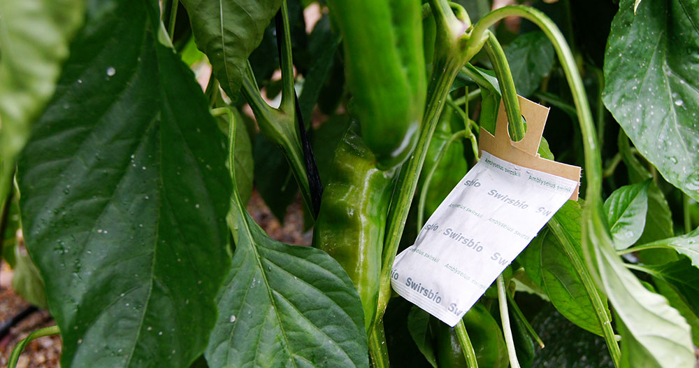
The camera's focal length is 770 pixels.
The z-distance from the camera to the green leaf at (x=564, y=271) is 402 mm.
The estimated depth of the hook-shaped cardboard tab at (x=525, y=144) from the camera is 349 mm.
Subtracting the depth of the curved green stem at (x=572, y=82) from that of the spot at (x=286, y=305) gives 48 mm.
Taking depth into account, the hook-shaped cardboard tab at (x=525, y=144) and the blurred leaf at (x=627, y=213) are 123 mm apart.
